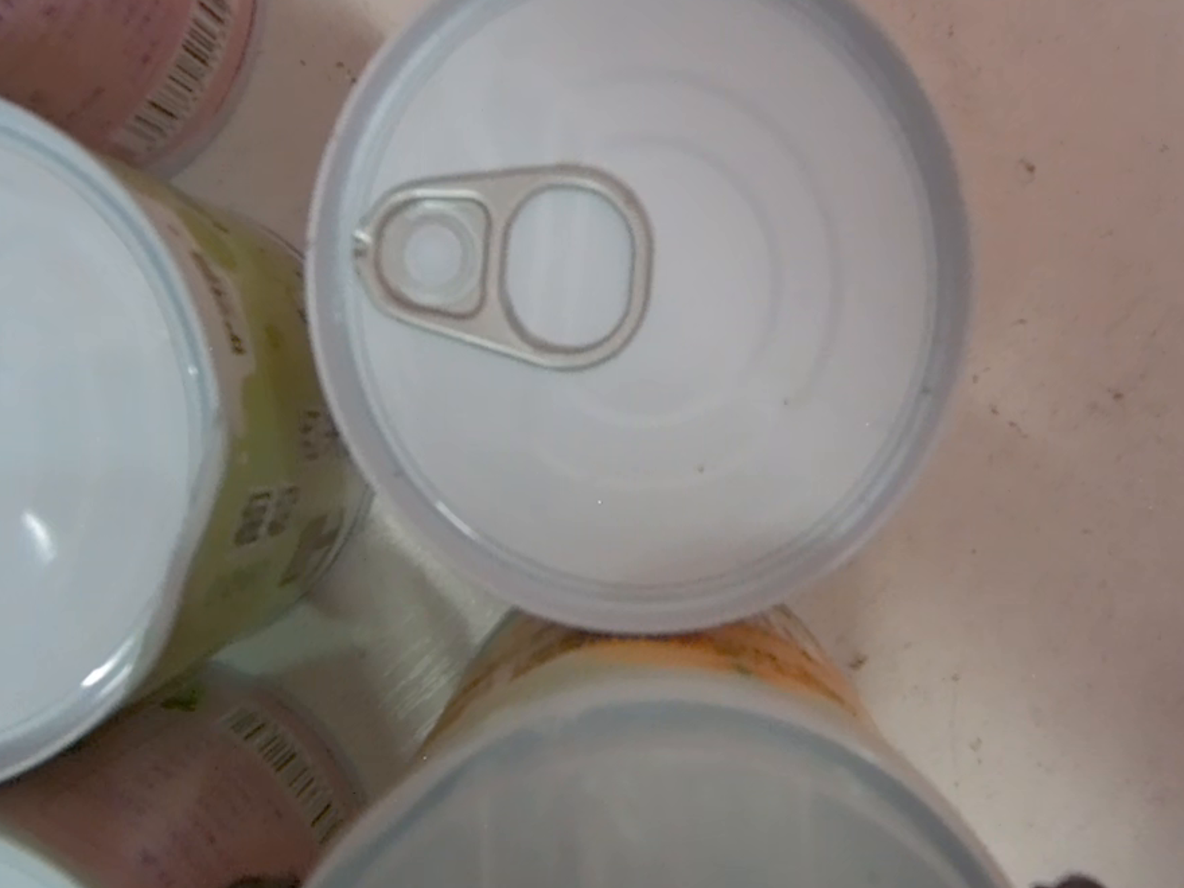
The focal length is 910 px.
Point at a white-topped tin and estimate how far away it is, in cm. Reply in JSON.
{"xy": [639, 261], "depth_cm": 10.2}
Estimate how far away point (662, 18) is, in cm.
10.2
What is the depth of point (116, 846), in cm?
10.8
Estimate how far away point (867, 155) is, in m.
0.103
